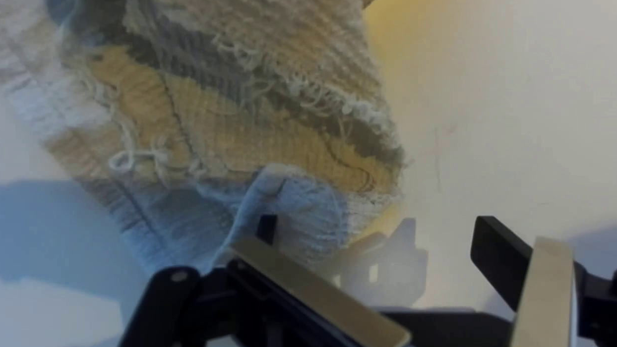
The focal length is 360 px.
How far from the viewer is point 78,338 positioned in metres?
0.19

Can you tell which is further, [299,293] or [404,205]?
[404,205]

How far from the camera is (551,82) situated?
0.647ft

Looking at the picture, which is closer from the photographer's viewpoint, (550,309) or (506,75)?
(550,309)

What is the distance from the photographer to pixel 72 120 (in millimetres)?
153

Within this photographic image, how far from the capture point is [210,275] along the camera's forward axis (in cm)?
11.2

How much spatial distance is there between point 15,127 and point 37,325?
0.10 meters

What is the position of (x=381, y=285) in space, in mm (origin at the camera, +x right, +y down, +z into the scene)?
(42, 66, 212)

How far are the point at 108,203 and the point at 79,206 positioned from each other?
0.71 inches

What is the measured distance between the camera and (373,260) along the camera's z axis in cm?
20.6

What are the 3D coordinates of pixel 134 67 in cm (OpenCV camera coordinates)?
(-7.2, -4.4, 15.2)

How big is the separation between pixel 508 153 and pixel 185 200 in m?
0.17

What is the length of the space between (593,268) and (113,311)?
0.29 metres

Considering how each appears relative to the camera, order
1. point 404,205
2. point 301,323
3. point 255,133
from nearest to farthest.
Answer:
1. point 301,323
2. point 255,133
3. point 404,205

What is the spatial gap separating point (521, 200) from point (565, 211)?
0.03 metres

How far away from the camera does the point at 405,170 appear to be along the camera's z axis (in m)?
0.20

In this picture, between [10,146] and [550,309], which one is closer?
[550,309]

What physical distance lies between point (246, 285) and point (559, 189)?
0.665 feet

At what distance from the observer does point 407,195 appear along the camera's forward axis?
0.655 ft

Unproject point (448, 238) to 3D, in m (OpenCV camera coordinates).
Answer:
(0.081, 0.038, 0.211)

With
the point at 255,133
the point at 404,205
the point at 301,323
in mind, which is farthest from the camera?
the point at 404,205

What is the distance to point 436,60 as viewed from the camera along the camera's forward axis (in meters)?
0.18

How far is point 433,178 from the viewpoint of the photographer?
200 millimetres
